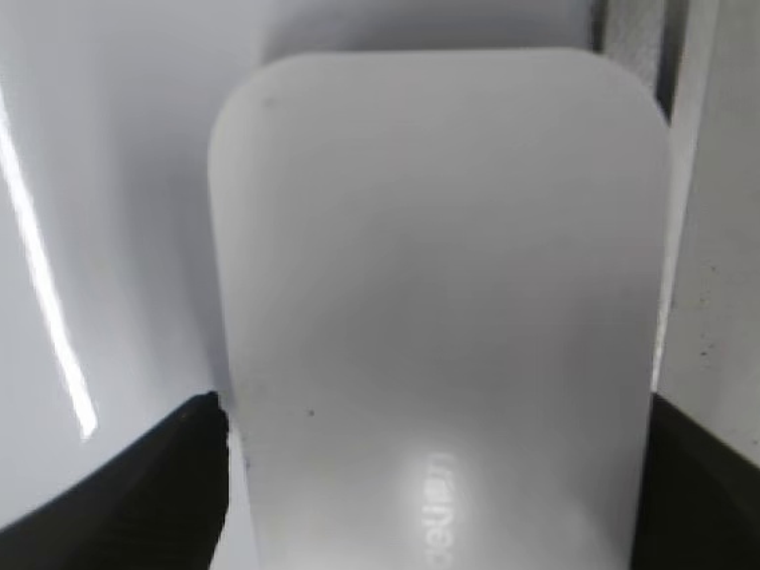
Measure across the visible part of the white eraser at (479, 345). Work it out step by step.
True size ≈ 6.3 cm
Opposite edges: (228, 345), (653, 345)
Size in pixels = 653 - 228 = 425 px
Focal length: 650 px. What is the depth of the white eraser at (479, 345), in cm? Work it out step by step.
Distance from the camera = focal length · true size / size in pixels = 650 · 6.3 / 425 = 9.6 cm
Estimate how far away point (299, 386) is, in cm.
9.9
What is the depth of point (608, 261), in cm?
9.2
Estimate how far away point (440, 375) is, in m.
0.097
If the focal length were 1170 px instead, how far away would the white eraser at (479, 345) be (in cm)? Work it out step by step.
Distance from the camera = focal length · true size / size in pixels = 1170 · 6.3 / 425 = 17.3 cm
